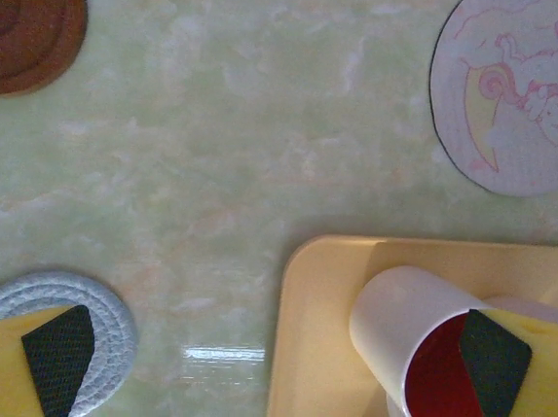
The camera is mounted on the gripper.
Sliding the wooden coaster at <22, 3> over to the cartoon coaster at <507, 67> would move it in the image in this vertical direction: down.
To avoid the cartoon coaster at <507, 67>, the gripper should sidestep left.
In this photo, the way the wooden coaster at <22, 3> must go, left or right, to reach the cartoon coaster at <507, 67> is right.
